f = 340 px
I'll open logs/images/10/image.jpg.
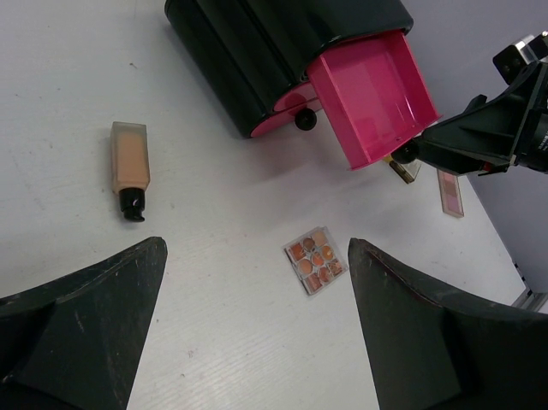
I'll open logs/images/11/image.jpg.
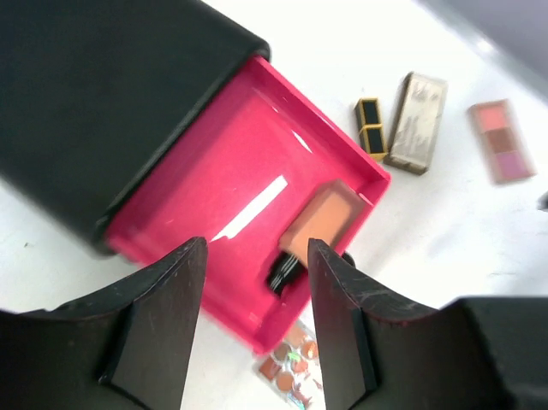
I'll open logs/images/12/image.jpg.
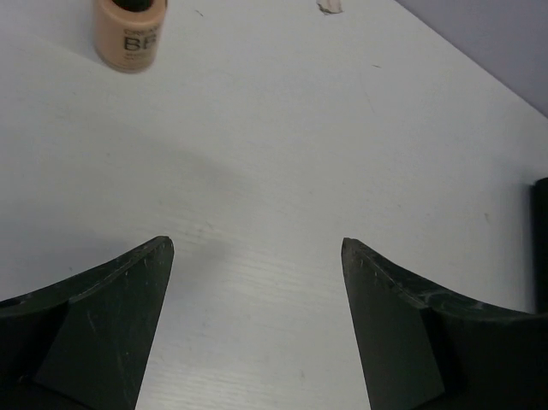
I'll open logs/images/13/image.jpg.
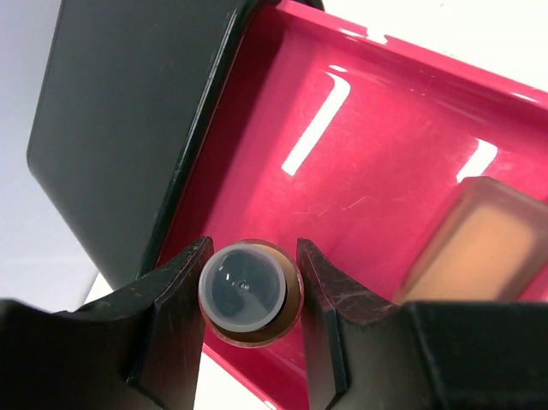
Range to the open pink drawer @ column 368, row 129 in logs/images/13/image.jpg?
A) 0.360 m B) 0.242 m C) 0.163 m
C

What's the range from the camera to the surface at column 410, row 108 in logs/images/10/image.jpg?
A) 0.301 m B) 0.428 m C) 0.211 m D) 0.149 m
B

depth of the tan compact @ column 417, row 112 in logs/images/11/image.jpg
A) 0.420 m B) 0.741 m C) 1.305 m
A

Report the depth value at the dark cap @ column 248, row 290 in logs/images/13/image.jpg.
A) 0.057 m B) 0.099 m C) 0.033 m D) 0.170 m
B

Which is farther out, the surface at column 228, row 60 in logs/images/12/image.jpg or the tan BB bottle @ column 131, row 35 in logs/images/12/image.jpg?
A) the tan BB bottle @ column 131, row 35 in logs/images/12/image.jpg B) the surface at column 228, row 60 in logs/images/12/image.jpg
B

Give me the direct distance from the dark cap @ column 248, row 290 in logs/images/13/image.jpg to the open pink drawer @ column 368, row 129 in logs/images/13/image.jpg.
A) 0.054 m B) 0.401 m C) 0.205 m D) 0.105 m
D

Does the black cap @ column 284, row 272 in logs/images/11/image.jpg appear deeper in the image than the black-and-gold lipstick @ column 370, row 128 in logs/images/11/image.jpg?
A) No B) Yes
A

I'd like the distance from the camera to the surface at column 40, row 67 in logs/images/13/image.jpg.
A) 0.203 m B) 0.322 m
B

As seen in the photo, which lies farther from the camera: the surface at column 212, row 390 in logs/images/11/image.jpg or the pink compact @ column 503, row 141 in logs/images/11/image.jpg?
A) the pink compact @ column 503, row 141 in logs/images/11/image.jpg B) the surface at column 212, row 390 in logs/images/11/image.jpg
A

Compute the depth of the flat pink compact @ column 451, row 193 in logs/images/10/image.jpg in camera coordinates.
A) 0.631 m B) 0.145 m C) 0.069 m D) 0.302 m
A

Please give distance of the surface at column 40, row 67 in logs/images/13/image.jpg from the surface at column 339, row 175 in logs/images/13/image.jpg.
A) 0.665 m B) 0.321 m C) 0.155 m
B

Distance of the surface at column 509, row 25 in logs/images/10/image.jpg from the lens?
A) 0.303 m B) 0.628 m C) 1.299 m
B

